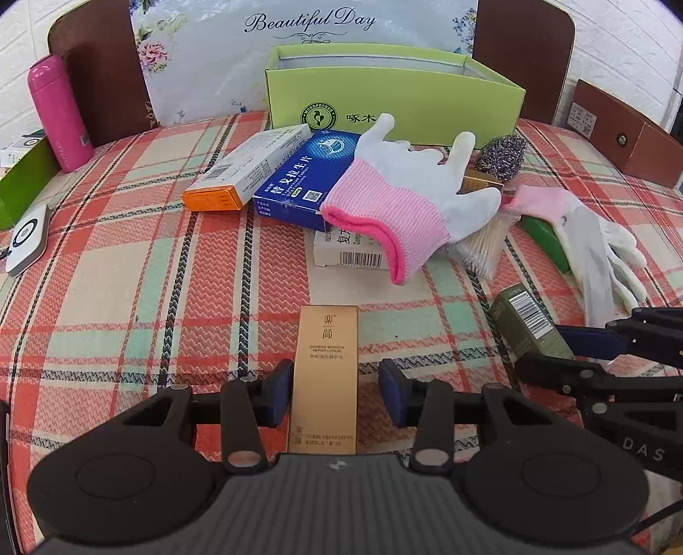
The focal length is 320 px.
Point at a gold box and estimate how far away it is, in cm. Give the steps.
Location: (325, 380)
Edge pixels: (292, 378), (357, 380)
Size in pixels = √((357 - 292)² + (380 - 378)²) = 65 px
Actual size ≈ 2.8 cm
Distance = focal length × actual size / size in pixels = 320 × 2.8 / 65 = 13.8 cm
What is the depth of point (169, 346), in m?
0.171
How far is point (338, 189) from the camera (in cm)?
16.6
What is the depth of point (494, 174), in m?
0.261
